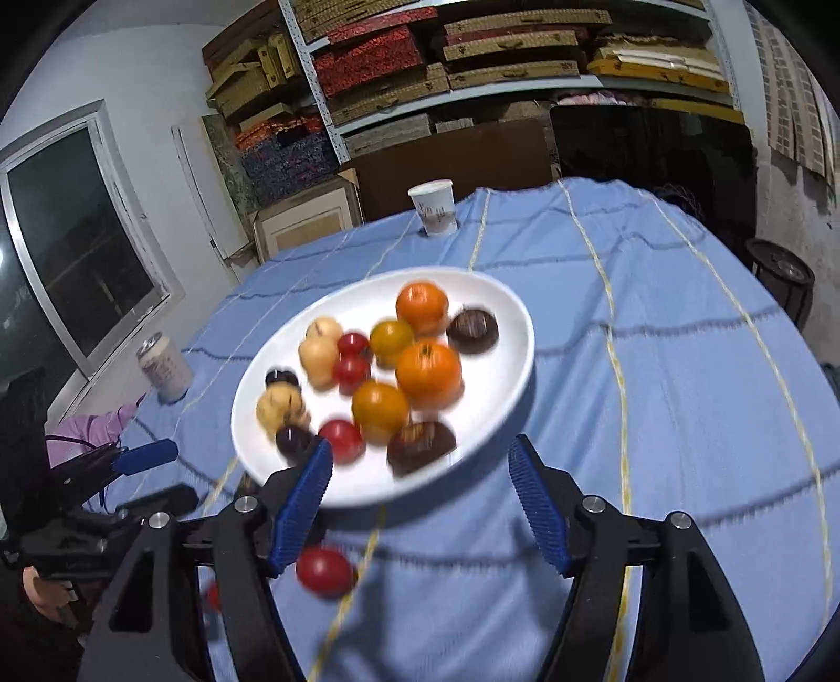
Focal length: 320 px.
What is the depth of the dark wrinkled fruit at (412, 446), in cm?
18.1
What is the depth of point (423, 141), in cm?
112.5
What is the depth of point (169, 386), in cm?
35.0
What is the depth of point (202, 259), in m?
1.261
